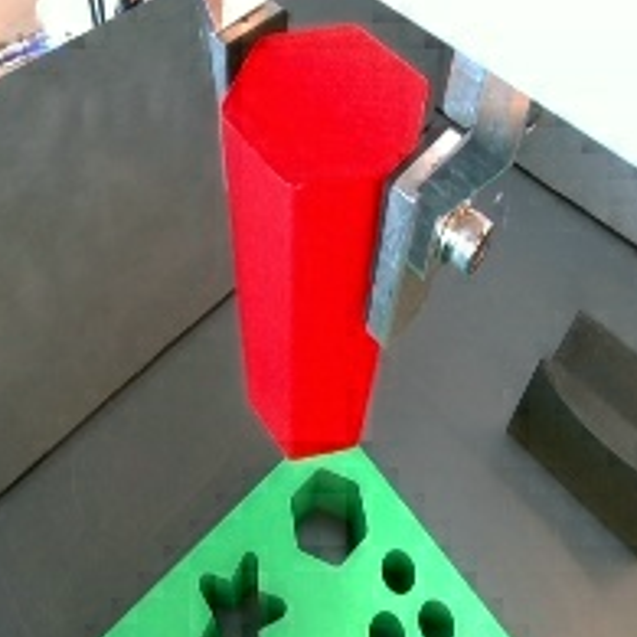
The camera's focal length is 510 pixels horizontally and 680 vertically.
I want to know how far pixel column 276, row 455 is from the camera. Tell me briefly.

Somewhere near 41.2 centimeters.

Estimate the distance between the camera and pixel column 249, row 86. Tell me briefly.

Roughly 12.7 centimeters.

Does pixel column 289, row 70 or pixel column 570, row 429 sit farther from the camera? Tell me briefly.

Pixel column 570, row 429 sits farther back.

